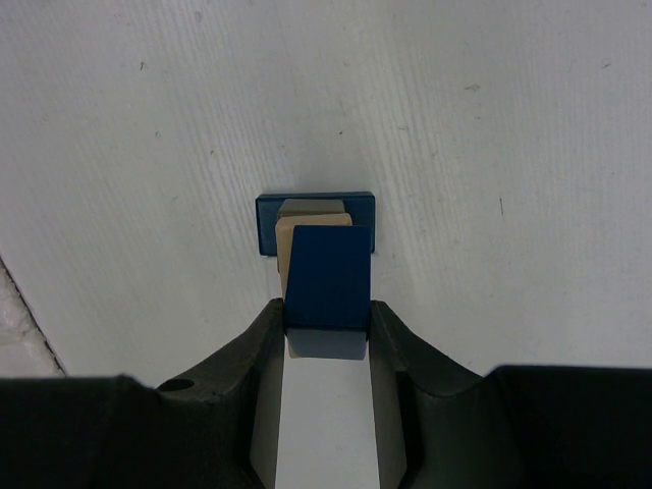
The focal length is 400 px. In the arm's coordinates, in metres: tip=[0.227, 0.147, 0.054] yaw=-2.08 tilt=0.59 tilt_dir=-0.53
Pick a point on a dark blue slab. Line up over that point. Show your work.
Dark blue slab: at (329, 277)
Spot straight below the gripper: (330, 299)
Error right in the picture ≈ 0.000 m
Error up in the picture ≈ 0.010 m
Picture right, in the arm's axes = (cos(yaw), sin(yaw)) = (cos(-2.08), sin(-2.08)) = (-0.487, -0.873)
Picture up, in the arm's axes = (-sin(yaw), cos(yaw)) = (0.873, -0.487)
Move = error right × picture right + error up × picture up = 0.000 × (-0.487, -0.873) + 0.010 × (0.873, -0.487) = (0.009, -0.005) m
Goal = tip + move = (0.227, 0.147) + (0.009, -0.005) = (0.236, 0.142) m
Length of the move = √(0.009² + (-0.005)²) = 0.010 m
Lined up before the move (within 0.02 m)? 0.010 < 0.02, so yes
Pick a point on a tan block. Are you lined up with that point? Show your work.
Tan block: at (286, 224)
Spot straight below the gripper: (330, 299)
Error right in the picture ≈ -0.017 m
Error up in the picture ≈ 0.025 m
Picture right, in the arm's axes = (cos(yaw), sin(yaw)) = (cos(-2.08), sin(-2.08)) = (-0.487, -0.873)
Picture up, in the arm's axes = (-sin(yaw), cos(yaw)) = (0.873, -0.487)
Move = error right × picture right + error up × picture up = -0.017 × (-0.487, -0.873) + 0.025 × (0.873, -0.487) = (0.030, 0.003) m
Goal = tip + move = (0.227, 0.147) + (0.030, 0.003) = (0.257, 0.150) m
Length of the move = √(0.030² + 0.003²) = 0.030 m
Lined up (within 0.02 m)? 0.030 ≥ 0.02, so no
